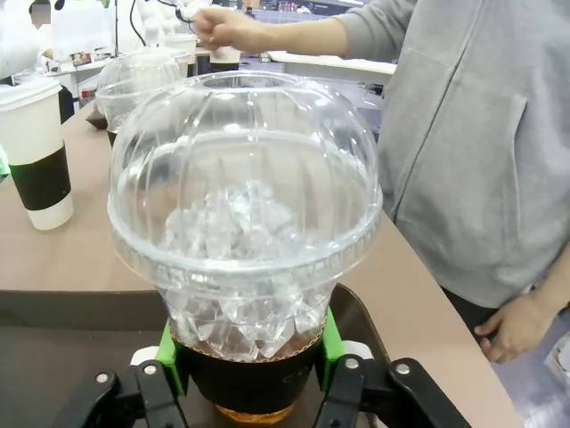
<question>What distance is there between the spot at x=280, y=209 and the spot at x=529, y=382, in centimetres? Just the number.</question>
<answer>159.5</answer>
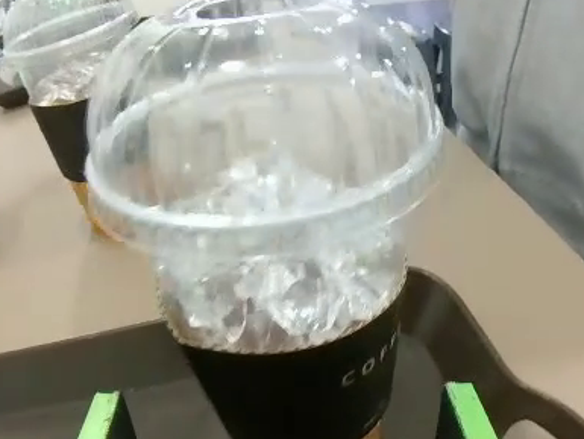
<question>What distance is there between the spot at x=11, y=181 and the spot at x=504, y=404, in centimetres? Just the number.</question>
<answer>46.2</answer>
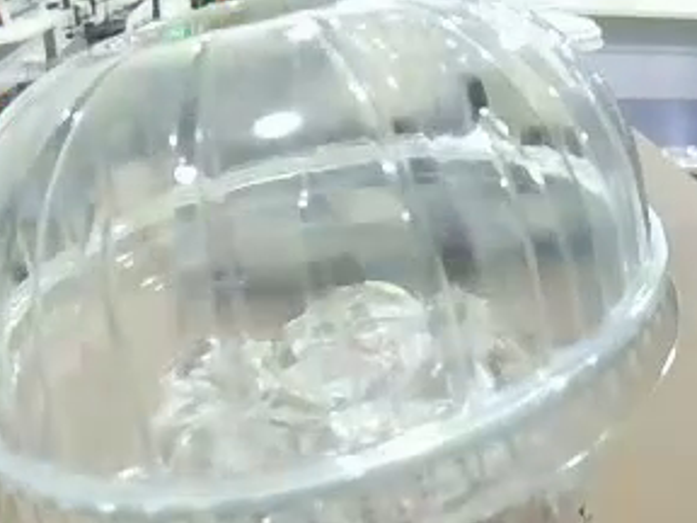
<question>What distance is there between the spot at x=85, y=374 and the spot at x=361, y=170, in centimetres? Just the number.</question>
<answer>3.4</answer>
